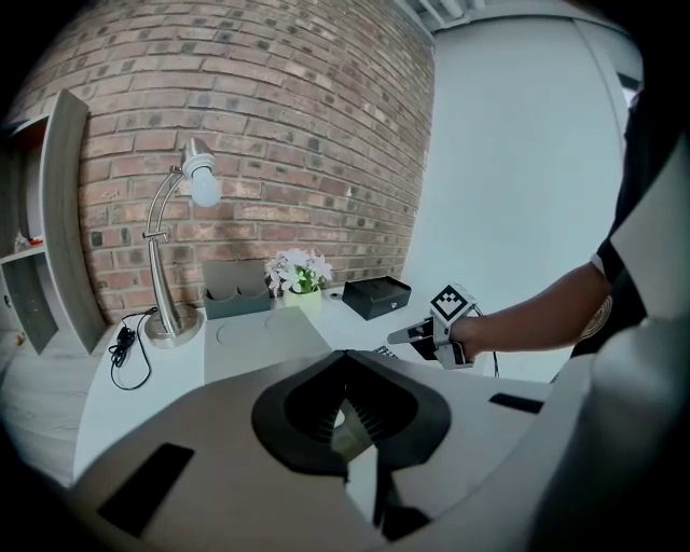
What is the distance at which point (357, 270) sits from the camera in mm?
764

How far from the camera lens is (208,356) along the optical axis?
23.0 centimetres

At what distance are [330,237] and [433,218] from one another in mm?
635

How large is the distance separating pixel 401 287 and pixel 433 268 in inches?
14.14

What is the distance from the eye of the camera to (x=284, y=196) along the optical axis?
45.3 centimetres

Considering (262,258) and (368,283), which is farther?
(368,283)

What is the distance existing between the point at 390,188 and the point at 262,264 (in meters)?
0.650

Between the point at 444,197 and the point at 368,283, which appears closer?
the point at 368,283

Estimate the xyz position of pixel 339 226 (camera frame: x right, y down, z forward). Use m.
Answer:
(-0.013, -0.178, 0.613)

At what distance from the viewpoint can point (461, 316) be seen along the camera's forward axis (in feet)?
0.846

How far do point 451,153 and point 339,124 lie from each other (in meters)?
0.674

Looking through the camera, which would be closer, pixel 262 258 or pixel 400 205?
pixel 262 258

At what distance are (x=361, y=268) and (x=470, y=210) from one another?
0.641 metres

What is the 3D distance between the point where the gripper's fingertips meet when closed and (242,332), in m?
0.309

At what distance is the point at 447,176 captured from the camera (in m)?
0.728

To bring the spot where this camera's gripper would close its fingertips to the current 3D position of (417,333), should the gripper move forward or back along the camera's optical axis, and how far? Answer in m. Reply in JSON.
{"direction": "forward", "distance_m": 0.195}

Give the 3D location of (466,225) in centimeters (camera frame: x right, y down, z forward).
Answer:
(63.4, -24.3, 70.2)

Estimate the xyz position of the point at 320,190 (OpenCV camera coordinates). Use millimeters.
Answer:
(-74, -281, 514)

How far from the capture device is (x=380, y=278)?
70.5 cm

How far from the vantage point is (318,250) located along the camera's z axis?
23.63 inches

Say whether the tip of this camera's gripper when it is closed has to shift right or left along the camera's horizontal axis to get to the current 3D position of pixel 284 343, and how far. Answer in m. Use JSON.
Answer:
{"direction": "left", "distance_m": 0.129}

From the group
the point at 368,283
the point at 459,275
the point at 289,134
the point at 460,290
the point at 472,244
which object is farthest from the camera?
the point at 459,275

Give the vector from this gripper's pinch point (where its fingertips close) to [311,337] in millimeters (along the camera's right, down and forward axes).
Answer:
(-77, 90, 232)

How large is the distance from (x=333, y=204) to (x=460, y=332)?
21.11 inches

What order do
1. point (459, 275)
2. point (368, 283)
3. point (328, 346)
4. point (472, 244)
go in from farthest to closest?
1. point (459, 275)
2. point (472, 244)
3. point (368, 283)
4. point (328, 346)

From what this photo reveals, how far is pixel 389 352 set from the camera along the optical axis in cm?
39.9

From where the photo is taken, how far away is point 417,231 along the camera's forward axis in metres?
0.920
